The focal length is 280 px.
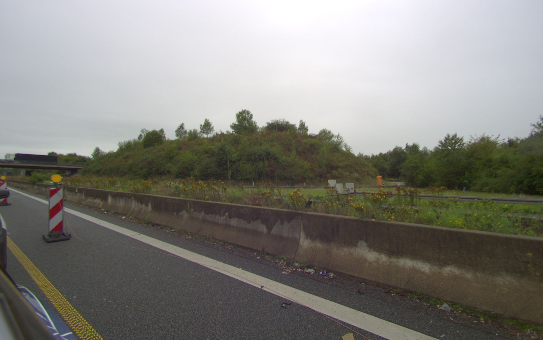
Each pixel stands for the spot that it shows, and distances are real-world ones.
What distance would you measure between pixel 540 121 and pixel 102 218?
40.2 meters

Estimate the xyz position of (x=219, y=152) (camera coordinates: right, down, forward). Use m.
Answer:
(-9.93, -3.37, 58.32)

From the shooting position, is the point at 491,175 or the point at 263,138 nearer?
the point at 491,175

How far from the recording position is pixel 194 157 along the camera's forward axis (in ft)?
218

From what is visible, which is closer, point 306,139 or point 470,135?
point 470,135

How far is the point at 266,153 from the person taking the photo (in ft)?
197

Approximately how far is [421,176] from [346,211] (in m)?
44.0

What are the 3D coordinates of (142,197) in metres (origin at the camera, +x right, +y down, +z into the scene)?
(-4.13, 0.93, 9.35)

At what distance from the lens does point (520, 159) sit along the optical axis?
27.7 meters

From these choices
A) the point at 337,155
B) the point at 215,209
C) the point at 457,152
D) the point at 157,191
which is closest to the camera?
the point at 215,209

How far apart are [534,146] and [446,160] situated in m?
8.23

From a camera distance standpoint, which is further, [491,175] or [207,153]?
[207,153]

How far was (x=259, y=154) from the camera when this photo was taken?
58883 millimetres

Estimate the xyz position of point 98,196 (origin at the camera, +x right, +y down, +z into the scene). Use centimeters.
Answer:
(-756, 119, 1263)

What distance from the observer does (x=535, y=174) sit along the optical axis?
25.1 metres

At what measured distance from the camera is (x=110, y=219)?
9404 millimetres

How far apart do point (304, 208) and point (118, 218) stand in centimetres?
713

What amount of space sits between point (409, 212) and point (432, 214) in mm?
704

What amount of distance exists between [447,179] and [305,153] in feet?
117

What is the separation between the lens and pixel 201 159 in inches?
2480

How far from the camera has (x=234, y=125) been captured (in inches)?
3053

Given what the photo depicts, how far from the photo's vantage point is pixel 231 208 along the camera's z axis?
5.98 meters

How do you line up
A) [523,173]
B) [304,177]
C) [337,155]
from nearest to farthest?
[523,173]
[304,177]
[337,155]
